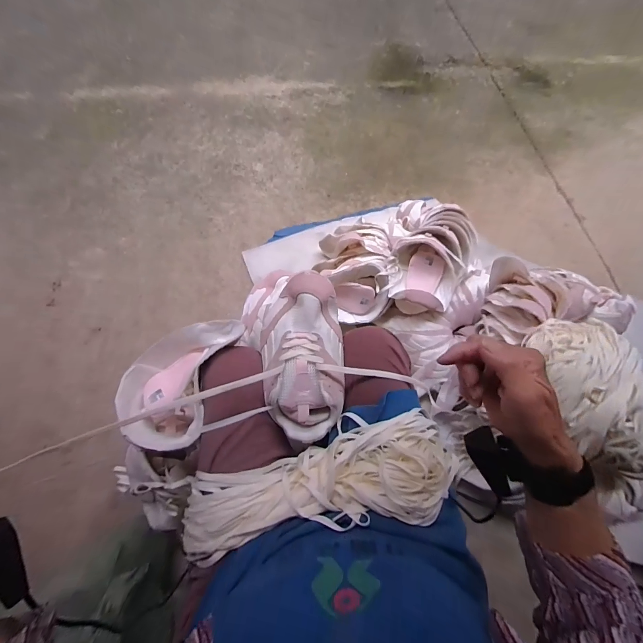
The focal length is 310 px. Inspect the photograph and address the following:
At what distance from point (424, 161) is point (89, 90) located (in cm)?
157.3

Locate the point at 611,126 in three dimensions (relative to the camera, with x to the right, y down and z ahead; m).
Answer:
(1.408, -0.947, 1.528)

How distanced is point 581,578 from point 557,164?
1642mm

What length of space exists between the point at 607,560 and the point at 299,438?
13.49 inches

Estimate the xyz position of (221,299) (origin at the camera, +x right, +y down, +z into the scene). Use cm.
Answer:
(-32.9, -7.1, 103.2)

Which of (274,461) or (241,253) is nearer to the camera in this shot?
(274,461)

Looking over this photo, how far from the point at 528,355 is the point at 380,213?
3.236ft

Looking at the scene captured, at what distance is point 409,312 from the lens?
86.3 centimetres

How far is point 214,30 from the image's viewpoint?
5.684ft

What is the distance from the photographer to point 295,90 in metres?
1.536

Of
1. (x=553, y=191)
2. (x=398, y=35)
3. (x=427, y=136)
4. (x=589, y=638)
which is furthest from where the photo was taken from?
(x=398, y=35)

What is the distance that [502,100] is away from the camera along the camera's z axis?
1.557m

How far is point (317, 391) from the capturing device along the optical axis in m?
0.445

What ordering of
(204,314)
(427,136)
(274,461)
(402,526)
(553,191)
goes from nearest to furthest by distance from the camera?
(402,526), (274,461), (204,314), (553,191), (427,136)

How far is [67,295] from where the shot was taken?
1024 mm

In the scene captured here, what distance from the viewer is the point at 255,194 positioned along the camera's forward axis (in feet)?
4.061

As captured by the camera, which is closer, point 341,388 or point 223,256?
point 341,388

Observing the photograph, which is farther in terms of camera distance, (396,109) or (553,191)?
(396,109)

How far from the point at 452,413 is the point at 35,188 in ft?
5.543

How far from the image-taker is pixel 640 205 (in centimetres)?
122.5

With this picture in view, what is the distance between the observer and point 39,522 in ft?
2.460

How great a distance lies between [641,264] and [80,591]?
193.9 cm

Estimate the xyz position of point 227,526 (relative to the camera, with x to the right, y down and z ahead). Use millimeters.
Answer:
(-119, 261, 400)
